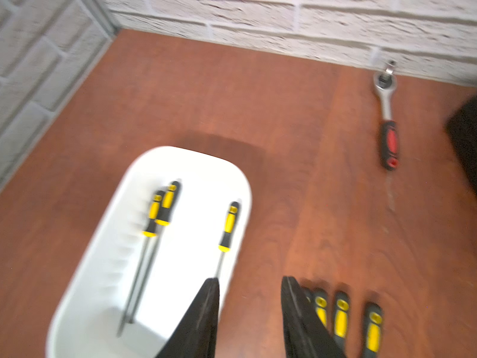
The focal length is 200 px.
Q1. State the lateral offset of the lone file at (x=226, y=237) with respect to the gripper tips. Give it in cm. Round it.
A1. Left: 4cm.

Q2. Along the gripper's pointing direction, how far is the fingertip plane from the lone file at (x=226, y=237) in cm? Round it.
A2. About 14cm.

